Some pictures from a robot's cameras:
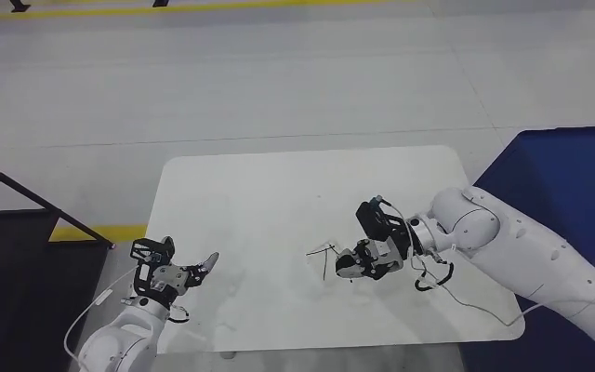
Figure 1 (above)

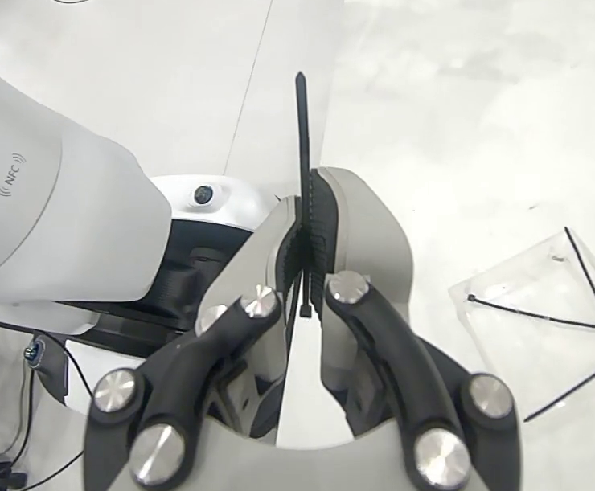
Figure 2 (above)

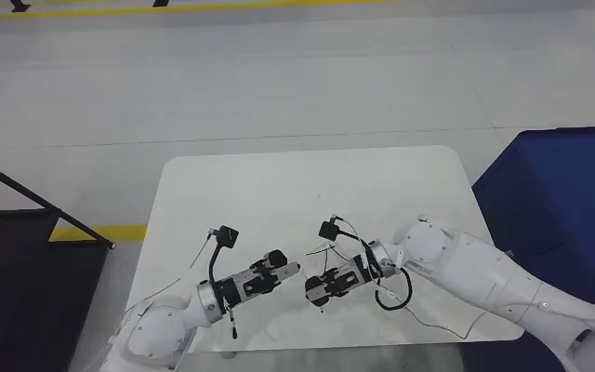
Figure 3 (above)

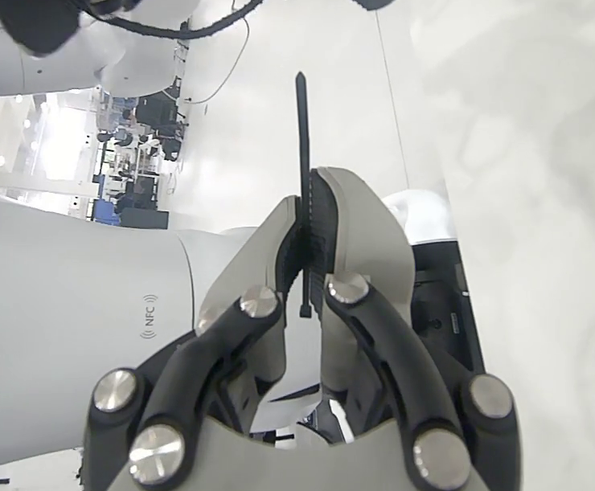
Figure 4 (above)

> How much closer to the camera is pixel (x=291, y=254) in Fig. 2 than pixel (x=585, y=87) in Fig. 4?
3.2 inches
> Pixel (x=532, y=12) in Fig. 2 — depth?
13.9 inches
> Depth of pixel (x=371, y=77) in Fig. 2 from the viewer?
16.3 inches
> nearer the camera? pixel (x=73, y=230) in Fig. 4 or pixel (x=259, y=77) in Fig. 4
pixel (x=73, y=230) in Fig. 4
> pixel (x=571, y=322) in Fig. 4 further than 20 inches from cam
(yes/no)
no
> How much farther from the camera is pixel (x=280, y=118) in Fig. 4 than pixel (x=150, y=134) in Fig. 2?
22.9 inches
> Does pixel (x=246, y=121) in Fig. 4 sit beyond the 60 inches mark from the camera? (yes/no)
yes
